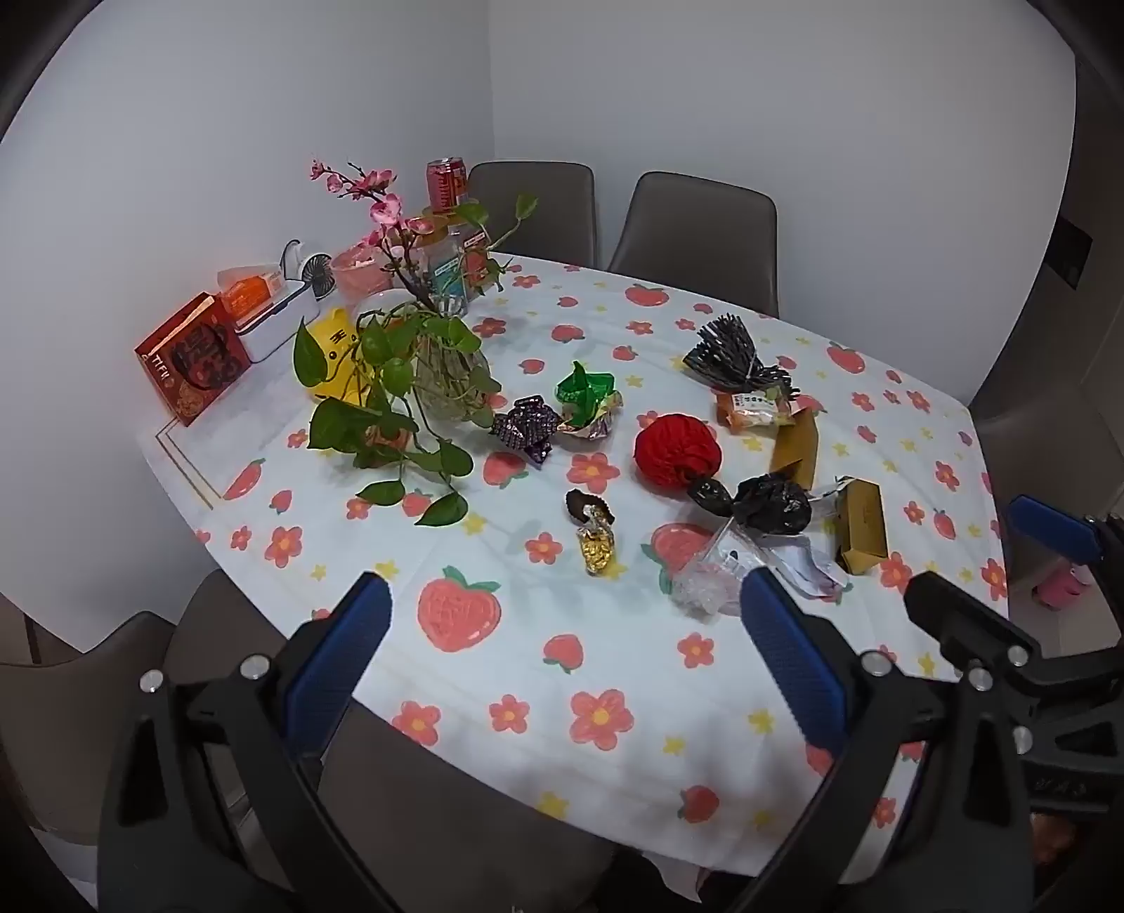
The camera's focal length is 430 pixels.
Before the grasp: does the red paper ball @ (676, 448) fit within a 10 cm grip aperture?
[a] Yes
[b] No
a
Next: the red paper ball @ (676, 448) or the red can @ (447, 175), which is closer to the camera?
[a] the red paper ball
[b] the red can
a
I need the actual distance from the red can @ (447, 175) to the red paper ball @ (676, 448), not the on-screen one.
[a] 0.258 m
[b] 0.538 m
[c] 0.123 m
b
